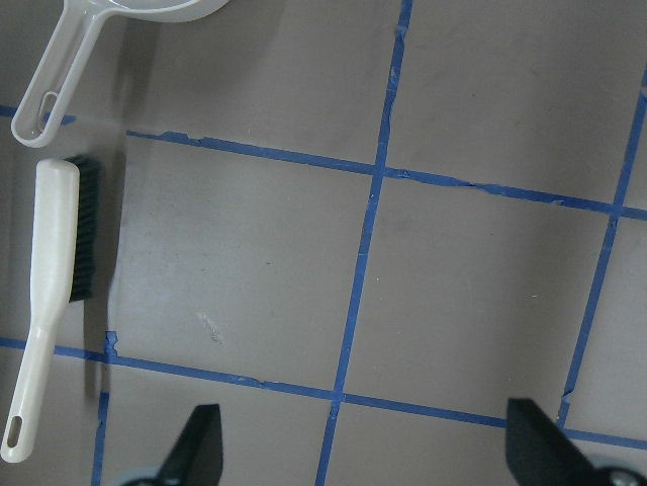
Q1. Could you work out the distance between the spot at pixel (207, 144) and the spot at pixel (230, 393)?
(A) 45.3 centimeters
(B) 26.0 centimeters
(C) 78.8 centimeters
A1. B

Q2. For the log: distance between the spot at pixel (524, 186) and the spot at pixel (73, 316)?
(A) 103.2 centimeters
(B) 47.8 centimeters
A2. B

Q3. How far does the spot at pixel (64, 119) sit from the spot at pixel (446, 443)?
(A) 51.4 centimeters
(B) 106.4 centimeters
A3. A

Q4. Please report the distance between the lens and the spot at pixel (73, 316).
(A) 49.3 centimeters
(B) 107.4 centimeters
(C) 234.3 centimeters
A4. A

